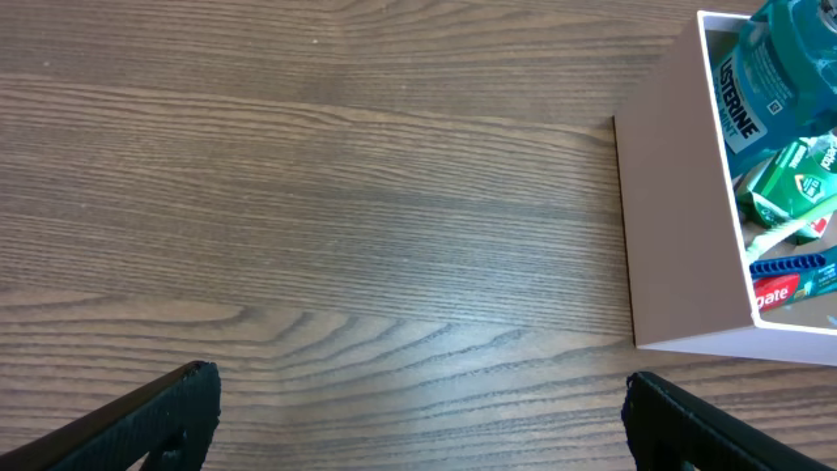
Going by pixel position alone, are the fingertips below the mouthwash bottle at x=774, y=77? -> Yes.
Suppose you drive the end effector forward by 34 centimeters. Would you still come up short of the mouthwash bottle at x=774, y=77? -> no
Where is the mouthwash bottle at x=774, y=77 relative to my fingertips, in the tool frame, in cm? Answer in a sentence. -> In the end effector's own frame, reaching the mouthwash bottle at x=774, y=77 takes a move of 18.1 centimeters right, 5.1 centimeters up and 15.7 centimeters forward.
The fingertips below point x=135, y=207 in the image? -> Yes.
